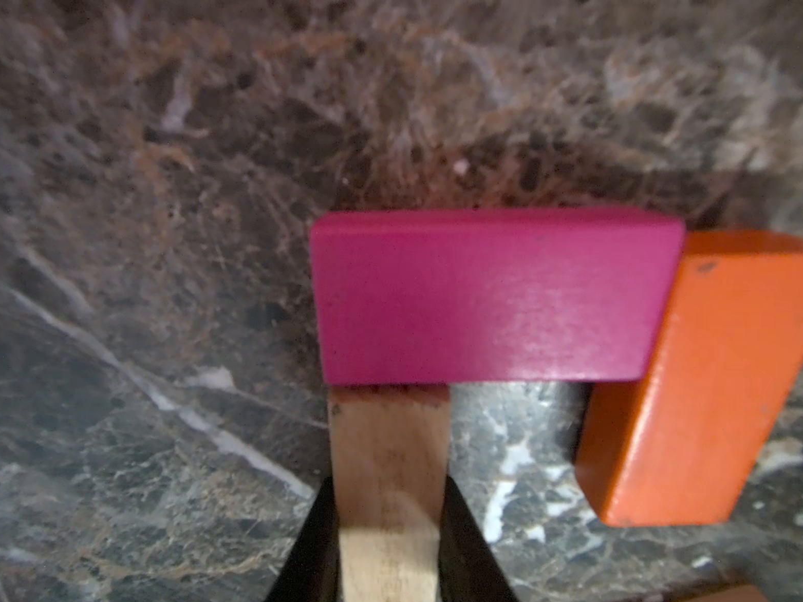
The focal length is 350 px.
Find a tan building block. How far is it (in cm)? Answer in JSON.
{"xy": [387, 481], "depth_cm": 7.4}
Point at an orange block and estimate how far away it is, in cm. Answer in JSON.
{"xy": [705, 384], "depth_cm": 6.5}
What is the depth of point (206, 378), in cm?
8.4
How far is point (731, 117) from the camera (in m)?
0.062
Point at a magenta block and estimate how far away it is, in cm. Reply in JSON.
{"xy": [485, 296], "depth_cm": 5.9}
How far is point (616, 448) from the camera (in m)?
0.073
